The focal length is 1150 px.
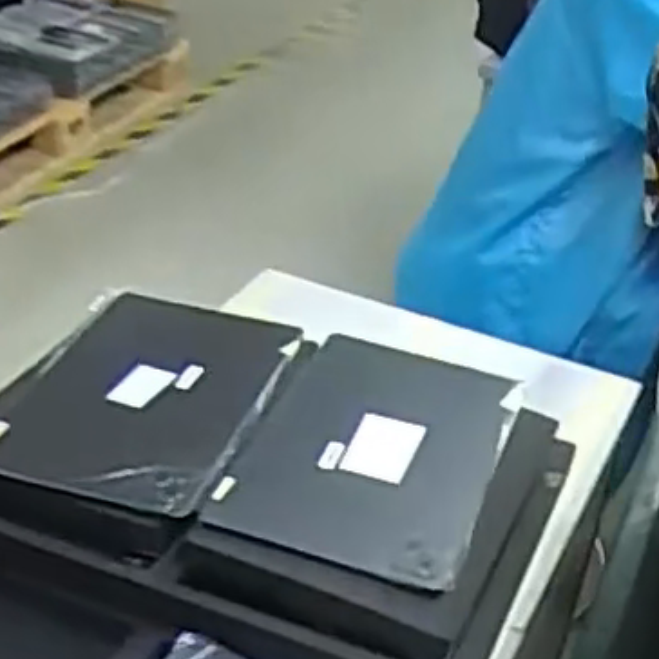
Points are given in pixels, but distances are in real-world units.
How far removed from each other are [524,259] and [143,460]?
68.8cm

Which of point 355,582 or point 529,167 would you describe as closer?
point 355,582

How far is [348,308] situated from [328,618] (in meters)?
0.567

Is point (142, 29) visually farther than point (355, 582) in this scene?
Yes

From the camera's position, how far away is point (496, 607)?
0.714 metres

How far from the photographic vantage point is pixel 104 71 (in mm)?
2461

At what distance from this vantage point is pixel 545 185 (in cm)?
132.4

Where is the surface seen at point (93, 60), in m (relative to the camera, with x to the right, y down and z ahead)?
(-0.483, -0.546, 2.447)

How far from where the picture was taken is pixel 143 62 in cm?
256.0

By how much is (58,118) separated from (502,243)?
138.1cm

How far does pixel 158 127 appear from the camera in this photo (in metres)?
2.663

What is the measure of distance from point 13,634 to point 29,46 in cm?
189.8

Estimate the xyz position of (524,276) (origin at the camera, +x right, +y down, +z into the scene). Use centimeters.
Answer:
(23.0, -6.2, 136.0)

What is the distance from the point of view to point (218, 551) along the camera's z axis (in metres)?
0.724

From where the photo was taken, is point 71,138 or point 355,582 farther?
point 71,138

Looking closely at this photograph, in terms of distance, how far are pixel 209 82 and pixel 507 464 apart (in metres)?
2.178

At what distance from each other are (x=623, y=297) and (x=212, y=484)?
0.747 m

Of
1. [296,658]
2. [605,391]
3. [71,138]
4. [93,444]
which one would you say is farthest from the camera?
[71,138]

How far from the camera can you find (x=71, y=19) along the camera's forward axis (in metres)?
2.543

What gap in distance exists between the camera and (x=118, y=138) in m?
2.579

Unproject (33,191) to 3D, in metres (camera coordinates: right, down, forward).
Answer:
(-0.582, -0.268, 2.323)

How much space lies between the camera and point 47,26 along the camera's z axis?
250.5 cm

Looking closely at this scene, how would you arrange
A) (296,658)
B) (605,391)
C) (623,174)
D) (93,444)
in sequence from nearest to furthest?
1. (296,658)
2. (93,444)
3. (605,391)
4. (623,174)
